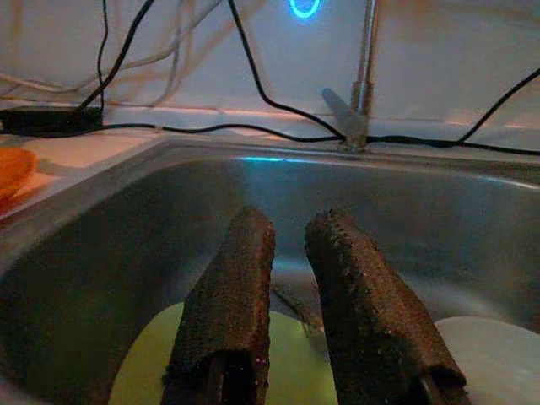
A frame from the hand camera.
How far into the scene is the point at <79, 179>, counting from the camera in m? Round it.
~0.34 meters
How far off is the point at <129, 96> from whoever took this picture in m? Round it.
~0.54 meters
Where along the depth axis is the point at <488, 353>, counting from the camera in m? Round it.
~0.31 meters
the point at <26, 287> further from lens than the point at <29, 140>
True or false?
False
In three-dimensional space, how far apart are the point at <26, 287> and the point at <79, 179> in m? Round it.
~0.15 meters
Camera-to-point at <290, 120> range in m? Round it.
~0.49 meters
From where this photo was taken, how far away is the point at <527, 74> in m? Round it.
~0.43 meters
